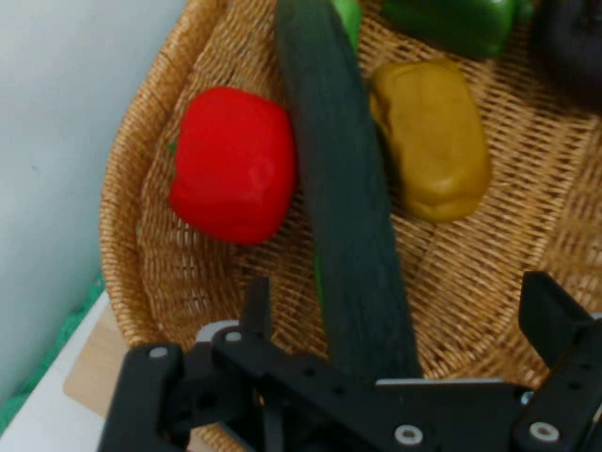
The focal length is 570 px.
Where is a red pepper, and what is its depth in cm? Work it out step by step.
Location: (235, 165)
Edges: (221, 239), (251, 93)
Apparent size = √((251 - 221)² + (239 - 93)²) = 149 px
Actual size ≈ 7.6 cm
Distance = focal length · actual size / apparent size = 570 · 7.6 / 149 = 29.1 cm
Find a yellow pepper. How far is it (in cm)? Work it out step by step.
Location: (432, 140)
Edges: (408, 62), (462, 219)
Apparent size = √((462 - 408)² + (219 - 62)²) = 166 px
Actual size ≈ 8.8 cm
Distance = focal length · actual size / apparent size = 570 · 8.8 / 166 = 30.2 cm
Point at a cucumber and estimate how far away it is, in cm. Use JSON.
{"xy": [342, 206], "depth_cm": 24.4}
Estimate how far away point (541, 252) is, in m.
0.309
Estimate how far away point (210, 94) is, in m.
0.288
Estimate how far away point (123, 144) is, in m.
0.287
